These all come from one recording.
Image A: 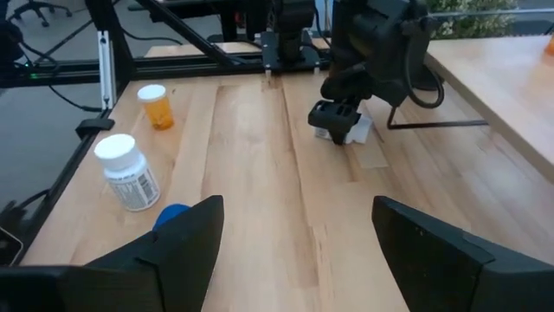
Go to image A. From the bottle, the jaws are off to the right as seen in the photo.
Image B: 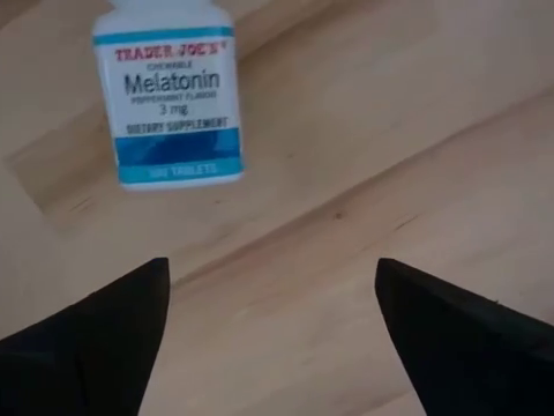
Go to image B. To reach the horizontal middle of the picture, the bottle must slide right.
